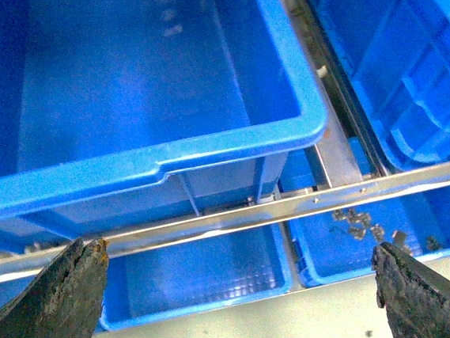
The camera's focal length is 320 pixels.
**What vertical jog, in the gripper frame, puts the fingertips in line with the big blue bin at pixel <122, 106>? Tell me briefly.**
Shift 6.2 cm down.

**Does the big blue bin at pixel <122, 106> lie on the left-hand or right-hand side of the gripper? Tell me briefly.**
The big blue bin at pixel <122, 106>? left.

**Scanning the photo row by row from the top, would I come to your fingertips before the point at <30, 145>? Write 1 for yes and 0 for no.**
0.

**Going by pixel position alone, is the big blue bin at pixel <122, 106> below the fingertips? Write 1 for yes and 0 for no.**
0.

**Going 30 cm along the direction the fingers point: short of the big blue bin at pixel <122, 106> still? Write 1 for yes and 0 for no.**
1

